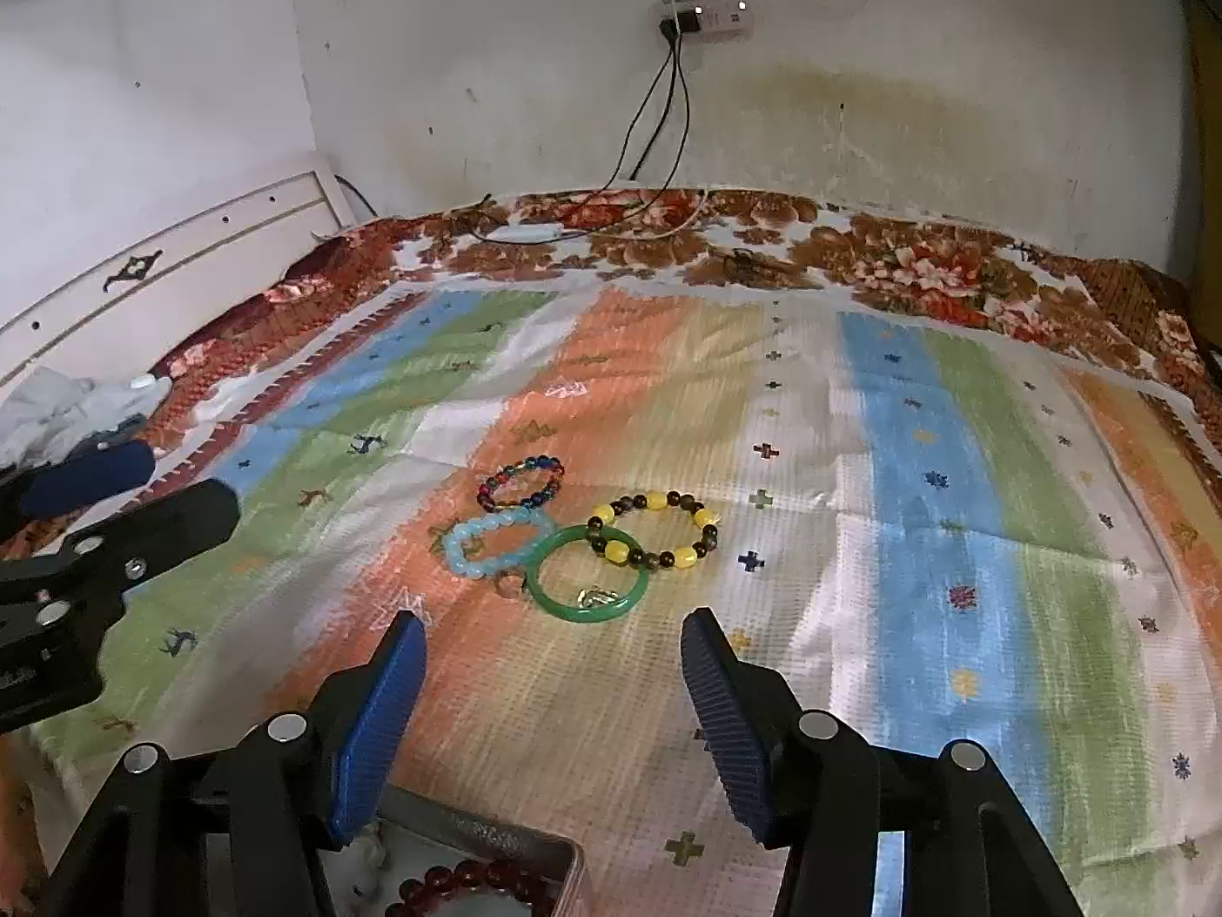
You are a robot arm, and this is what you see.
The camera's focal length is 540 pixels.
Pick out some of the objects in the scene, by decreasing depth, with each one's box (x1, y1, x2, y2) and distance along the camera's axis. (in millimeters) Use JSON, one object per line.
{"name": "multicolored bead bracelet", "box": [476, 455, 565, 513], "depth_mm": 407}
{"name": "light blue bead bracelet", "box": [443, 506, 557, 579], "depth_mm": 354}
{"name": "multicolored bead bracelet", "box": [587, 490, 718, 570], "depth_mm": 306}
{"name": "green jade bangle", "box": [523, 525, 650, 624], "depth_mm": 291}

